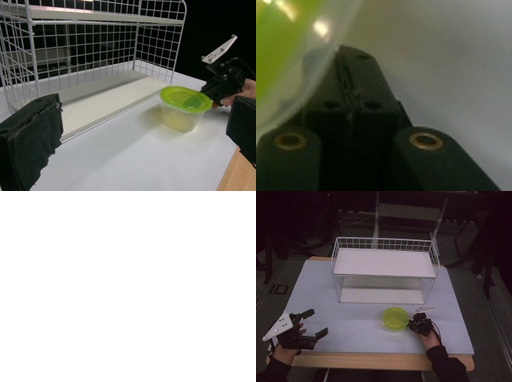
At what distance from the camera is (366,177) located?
0.265ft

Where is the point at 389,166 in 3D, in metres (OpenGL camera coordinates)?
(0.001, -0.014, -0.079)

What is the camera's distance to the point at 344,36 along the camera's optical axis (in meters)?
0.118

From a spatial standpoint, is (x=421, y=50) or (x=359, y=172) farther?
(x=421, y=50)

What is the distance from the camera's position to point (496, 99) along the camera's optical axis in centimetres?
12.3

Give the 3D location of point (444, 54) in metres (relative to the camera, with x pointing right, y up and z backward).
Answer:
(0.018, 0.013, -0.127)

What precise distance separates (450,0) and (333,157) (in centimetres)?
7.7

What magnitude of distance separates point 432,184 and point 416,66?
64 millimetres

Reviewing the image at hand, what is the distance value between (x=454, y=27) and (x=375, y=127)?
6.3 cm

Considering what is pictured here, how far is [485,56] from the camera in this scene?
0.418ft

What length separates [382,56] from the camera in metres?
0.125

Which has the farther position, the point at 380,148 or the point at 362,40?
the point at 362,40

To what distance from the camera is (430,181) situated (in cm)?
6.6

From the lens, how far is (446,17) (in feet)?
0.431

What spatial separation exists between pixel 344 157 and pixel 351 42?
53 mm

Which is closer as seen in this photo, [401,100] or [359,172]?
[359,172]

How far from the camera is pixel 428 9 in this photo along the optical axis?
0.132 metres

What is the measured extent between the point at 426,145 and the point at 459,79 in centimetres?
5.3

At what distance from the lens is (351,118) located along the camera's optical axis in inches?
3.08

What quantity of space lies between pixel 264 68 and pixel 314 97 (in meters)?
0.035

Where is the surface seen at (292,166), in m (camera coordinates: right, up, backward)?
(-0.015, -0.012, -0.064)
